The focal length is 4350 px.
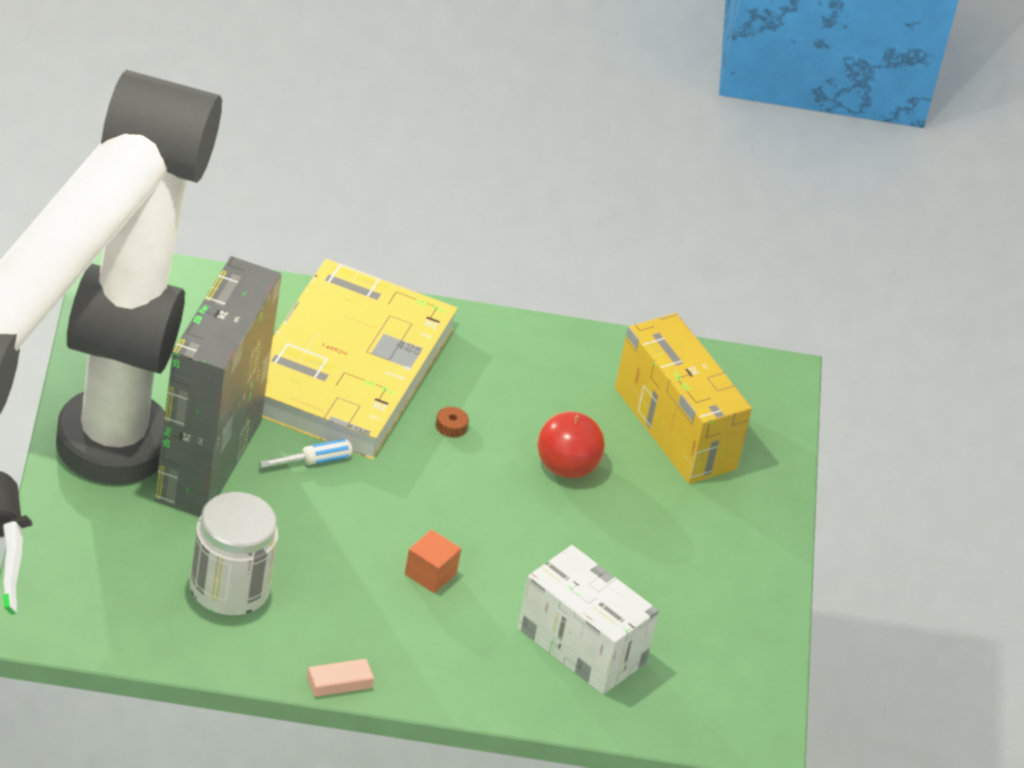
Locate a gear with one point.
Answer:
(452,422)

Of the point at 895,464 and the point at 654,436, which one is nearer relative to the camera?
the point at 654,436

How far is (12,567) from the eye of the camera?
4227 mm

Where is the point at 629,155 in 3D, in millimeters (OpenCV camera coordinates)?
(166, -324, 6158)

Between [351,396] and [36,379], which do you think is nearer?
[351,396]

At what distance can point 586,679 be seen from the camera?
4.519m

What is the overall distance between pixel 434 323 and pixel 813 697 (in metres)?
0.901

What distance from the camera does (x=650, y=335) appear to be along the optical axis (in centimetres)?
477.6

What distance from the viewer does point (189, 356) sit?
14.655 ft

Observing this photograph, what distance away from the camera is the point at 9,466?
5546 mm

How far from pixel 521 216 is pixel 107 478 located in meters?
1.517

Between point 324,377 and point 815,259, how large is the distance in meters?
1.460

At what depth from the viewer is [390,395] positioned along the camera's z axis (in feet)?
15.552

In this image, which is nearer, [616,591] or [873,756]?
[616,591]

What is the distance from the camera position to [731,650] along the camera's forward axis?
180.44 inches

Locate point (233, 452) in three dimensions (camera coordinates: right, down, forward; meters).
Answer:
(-0.297, 0.073, 4.639)

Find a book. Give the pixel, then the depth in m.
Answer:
(352, 357), 4.775 m

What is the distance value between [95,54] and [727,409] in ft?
5.692

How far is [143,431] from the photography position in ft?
15.197
